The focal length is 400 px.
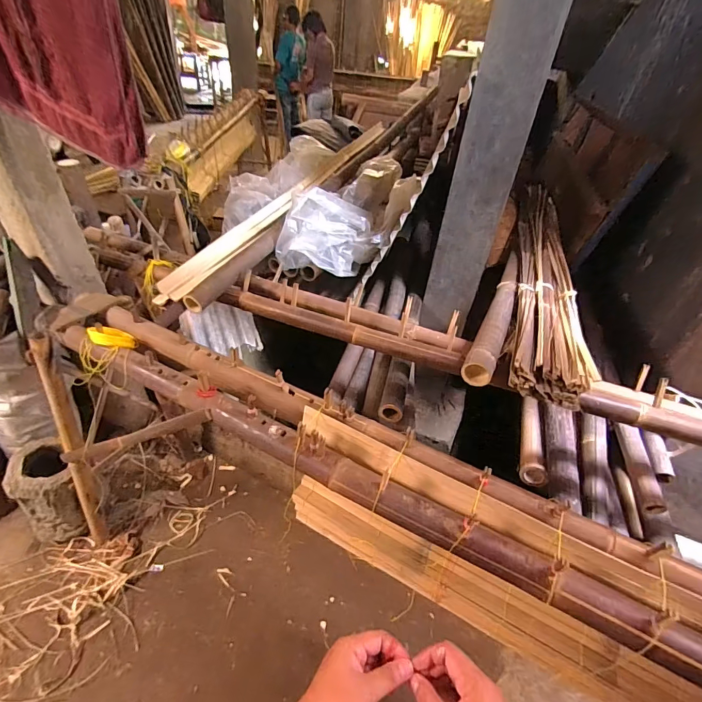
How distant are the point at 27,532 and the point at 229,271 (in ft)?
4.025

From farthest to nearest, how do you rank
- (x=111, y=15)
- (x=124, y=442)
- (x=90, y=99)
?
(x=124, y=442), (x=90, y=99), (x=111, y=15)

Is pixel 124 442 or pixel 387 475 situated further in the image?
pixel 124 442

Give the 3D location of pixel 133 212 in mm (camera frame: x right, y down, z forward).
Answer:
(-1102, -702, 2015)

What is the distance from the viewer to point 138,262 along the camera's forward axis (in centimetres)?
149.2

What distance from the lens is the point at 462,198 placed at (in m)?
1.433

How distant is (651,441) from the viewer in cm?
133.2

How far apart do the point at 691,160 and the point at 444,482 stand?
153.7cm

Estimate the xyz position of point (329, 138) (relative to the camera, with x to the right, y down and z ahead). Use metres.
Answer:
(-0.124, -1.201, 2.251)

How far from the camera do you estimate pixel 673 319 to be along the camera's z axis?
138.8cm

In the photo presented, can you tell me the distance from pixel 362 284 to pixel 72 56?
1076 mm

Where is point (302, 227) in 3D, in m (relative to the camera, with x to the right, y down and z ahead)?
(-0.173, -0.441, 1.426)

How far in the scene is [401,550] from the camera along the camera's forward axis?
0.934m

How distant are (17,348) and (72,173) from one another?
0.846 meters

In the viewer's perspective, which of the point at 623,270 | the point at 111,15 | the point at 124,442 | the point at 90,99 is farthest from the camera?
the point at 623,270

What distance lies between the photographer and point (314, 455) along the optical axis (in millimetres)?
809

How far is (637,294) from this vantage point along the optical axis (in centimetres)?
160.4

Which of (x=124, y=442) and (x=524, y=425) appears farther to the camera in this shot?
(x=524, y=425)

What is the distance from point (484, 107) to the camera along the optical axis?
1.222 metres

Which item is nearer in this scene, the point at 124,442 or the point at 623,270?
the point at 124,442

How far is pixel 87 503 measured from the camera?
1388mm

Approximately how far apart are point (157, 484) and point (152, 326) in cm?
92.6

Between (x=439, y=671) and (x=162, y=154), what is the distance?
94.86 inches
